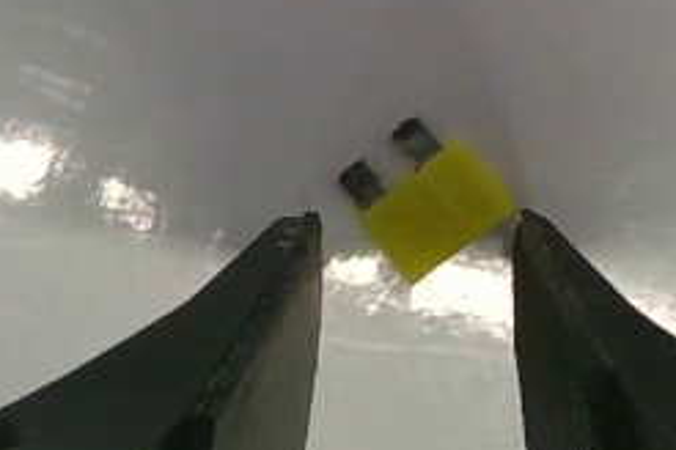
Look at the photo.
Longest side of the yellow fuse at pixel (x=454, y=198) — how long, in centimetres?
~2.0 cm.
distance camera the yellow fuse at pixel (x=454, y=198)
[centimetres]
~15.1 cm.
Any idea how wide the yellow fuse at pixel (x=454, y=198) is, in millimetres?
~13 mm.
